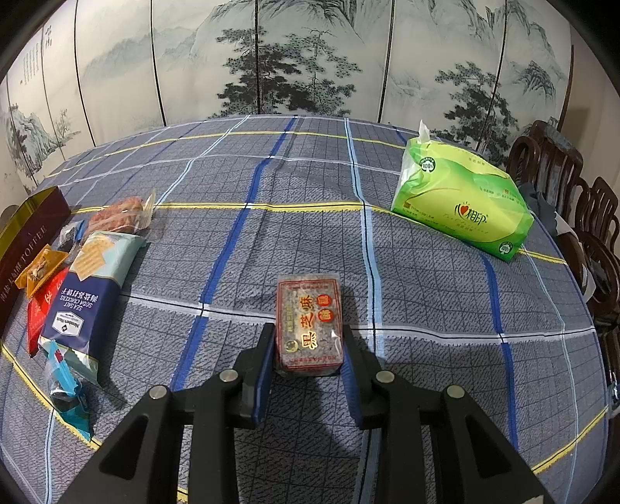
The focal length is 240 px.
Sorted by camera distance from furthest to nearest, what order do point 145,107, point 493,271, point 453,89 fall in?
point 145,107 > point 453,89 > point 493,271

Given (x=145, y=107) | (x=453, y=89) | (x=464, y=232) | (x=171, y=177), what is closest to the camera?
(x=464, y=232)

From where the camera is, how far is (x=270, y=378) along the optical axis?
3.55 inches

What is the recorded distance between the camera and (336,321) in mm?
109

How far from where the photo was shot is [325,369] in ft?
0.330

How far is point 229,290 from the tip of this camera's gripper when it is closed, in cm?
5.6

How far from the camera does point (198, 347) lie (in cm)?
11.9

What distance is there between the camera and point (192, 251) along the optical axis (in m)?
0.167

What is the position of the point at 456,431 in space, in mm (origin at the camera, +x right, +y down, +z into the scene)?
(43, 46, 45)

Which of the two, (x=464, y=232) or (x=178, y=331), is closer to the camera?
(x=178, y=331)

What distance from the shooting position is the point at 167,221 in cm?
19.1

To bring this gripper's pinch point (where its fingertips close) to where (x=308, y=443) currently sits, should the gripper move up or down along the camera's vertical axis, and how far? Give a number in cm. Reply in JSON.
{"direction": "down", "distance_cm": 4.6}

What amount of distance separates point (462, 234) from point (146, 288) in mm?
259

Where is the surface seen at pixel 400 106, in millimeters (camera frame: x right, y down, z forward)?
(388, -662, 750)

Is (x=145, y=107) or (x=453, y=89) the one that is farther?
(x=145, y=107)

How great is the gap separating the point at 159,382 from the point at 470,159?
0.943 ft

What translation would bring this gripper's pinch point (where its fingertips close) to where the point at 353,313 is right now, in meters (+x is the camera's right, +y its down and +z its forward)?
(0.027, -0.010, 0.007)

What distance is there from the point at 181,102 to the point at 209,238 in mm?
1019

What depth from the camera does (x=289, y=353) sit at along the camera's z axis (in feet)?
0.331

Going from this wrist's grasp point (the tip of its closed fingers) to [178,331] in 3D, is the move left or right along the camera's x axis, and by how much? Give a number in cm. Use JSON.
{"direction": "left", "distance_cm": 7.7}

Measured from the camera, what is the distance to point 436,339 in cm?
12.5

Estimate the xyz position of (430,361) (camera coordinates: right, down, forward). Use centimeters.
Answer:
(7.2, 5.3, 11.6)

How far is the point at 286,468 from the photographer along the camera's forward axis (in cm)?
8.1

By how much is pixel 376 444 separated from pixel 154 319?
0.148 metres

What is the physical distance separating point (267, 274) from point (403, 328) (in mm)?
92

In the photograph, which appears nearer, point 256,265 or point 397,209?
point 256,265

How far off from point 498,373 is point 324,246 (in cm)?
15.5
